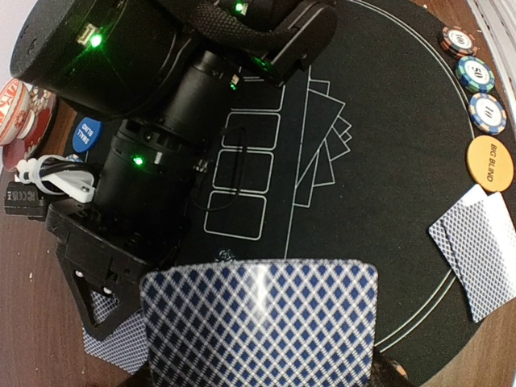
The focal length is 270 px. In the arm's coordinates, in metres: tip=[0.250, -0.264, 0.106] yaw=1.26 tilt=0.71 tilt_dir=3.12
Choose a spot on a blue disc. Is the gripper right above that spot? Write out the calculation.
Blue disc: pixel (89, 131)
Going straight down, the gripper lands at: (268, 342)
Error right in the image ≈ -0.230 m
Error up in the image ≈ 0.169 m
Image right, in the arm's axes = (cos(yaw), sin(yaw)) = (cos(1.26), sin(1.26)) = (0.306, 0.952)
Image up, in the arm's axes = (-sin(yaw), cos(yaw)) = (-0.952, 0.306)
Move = error right × image right + error up × image up = -0.230 × (0.306, 0.952) + 0.169 × (-0.952, 0.306) = (-0.231, -0.167) m
New position = tip + move = (0.250, -0.264) + (-0.231, -0.167) = (0.019, -0.431) m
Length of the move = √((-0.231)² + (-0.167)²) = 0.285 m
Lined up (within 0.02 m)? 0.285 ≥ 0.02, so no
